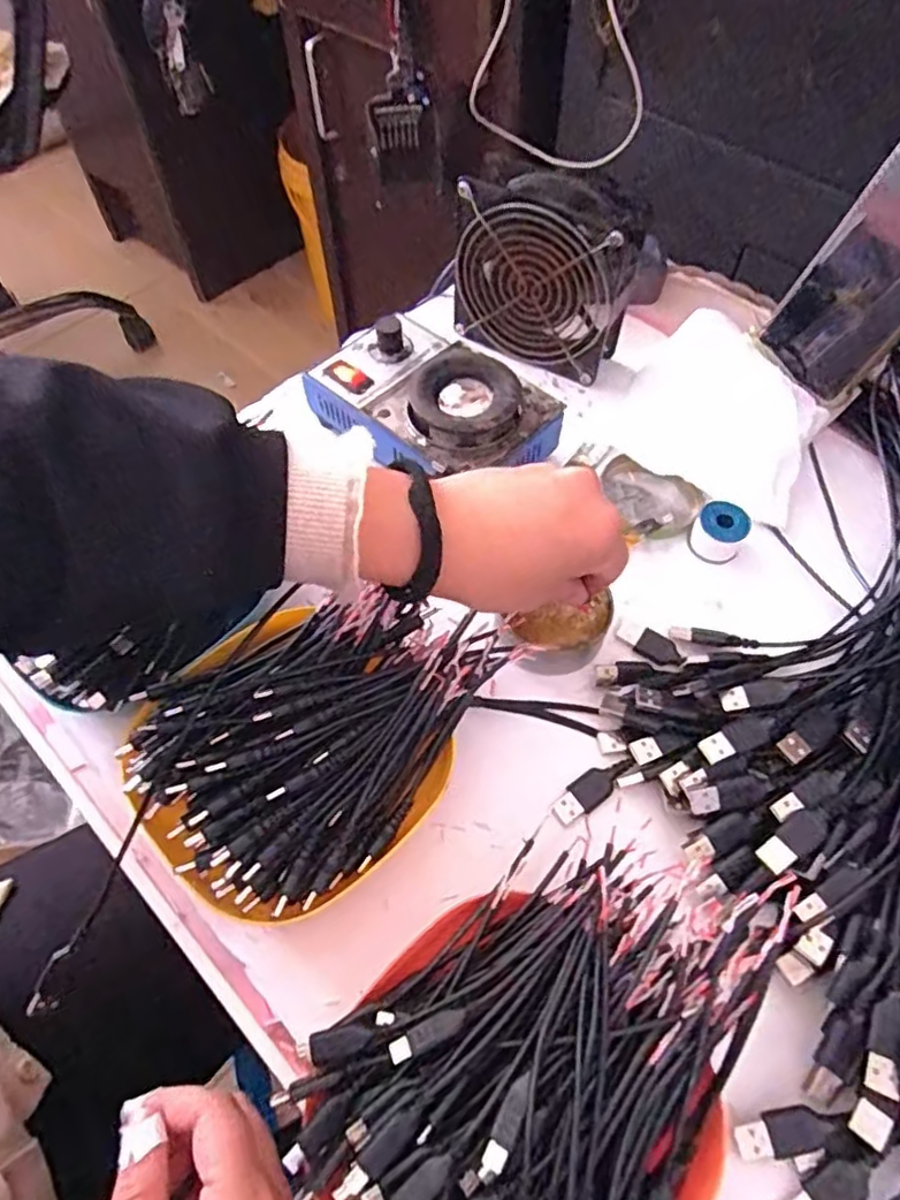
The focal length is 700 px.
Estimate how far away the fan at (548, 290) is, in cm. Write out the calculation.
Edge pixels: (560, 171), (560, 375)
Actual size ≈ 14.1 cm
Size in the image = 375 − 171 = 204 px
Distance from the camera = focal length × actual size / size in the image = 700 × 14.1 / 204 = 48.4 cm
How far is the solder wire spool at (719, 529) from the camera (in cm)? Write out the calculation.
Edge pixels: (733, 503), (704, 562)
Actual size ≈ 4.0 cm
Size in the image = √((733 − 704)² + (562 − 503)²) = 66 px
Distance from the camera = focal length × actual size / size in the image = 700 × 4.0 / 66 = 42.4 cm
